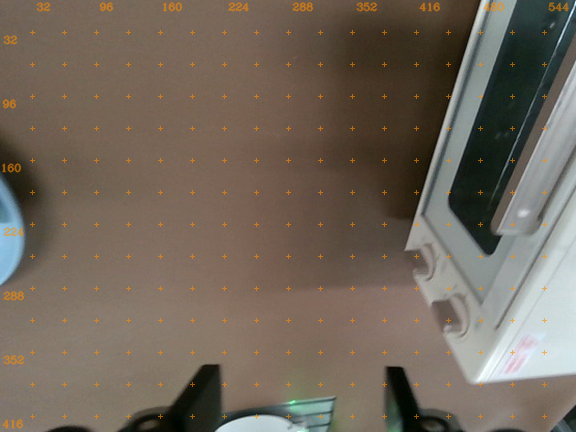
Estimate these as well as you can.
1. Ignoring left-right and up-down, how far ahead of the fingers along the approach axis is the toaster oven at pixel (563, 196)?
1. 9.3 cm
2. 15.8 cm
1
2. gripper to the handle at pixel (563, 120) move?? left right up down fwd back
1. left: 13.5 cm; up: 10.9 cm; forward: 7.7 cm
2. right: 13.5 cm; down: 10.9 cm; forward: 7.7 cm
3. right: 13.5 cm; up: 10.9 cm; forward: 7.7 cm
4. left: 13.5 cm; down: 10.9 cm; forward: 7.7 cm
3
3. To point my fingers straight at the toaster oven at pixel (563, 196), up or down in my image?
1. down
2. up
2
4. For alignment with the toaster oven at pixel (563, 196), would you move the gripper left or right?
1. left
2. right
2
